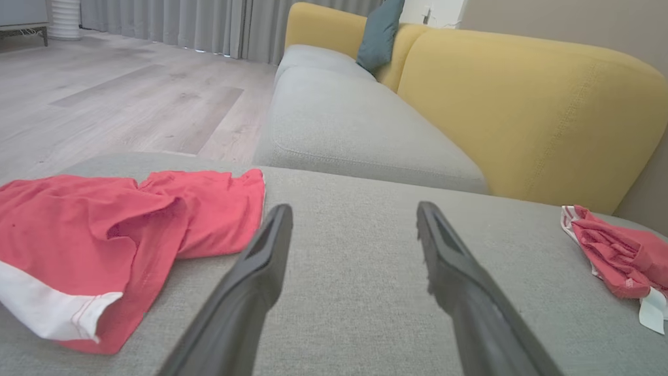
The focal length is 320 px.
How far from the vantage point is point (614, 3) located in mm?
849

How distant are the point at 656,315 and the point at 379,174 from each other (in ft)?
1.60

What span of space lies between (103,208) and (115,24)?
13.264 ft

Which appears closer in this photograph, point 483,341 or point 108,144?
point 483,341

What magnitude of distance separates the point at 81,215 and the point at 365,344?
0.25 m

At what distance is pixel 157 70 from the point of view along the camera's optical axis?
2335 mm

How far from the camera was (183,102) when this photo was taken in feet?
6.02

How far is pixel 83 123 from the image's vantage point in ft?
4.42

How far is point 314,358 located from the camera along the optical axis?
229 millimetres

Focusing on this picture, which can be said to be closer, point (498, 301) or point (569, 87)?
point (498, 301)

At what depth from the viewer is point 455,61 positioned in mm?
1114

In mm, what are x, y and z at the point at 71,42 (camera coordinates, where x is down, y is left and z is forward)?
(-1182, 2133, 2611)

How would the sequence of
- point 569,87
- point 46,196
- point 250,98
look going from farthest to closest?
point 250,98 → point 569,87 → point 46,196

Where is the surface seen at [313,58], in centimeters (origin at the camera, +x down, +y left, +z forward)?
(-77.3, 12.0, 190.5)

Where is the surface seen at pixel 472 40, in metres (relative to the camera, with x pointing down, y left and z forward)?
(-0.514, -0.482, 1.074)

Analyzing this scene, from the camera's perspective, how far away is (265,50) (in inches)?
140.26

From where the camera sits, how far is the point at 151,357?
0.697ft

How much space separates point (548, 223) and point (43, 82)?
2296 mm

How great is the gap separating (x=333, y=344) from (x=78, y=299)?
0.582 feet

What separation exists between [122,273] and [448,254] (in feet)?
0.80

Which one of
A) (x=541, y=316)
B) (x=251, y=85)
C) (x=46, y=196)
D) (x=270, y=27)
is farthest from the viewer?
(x=270, y=27)

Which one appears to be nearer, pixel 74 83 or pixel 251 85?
pixel 74 83

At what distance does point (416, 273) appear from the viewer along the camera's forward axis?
320 mm
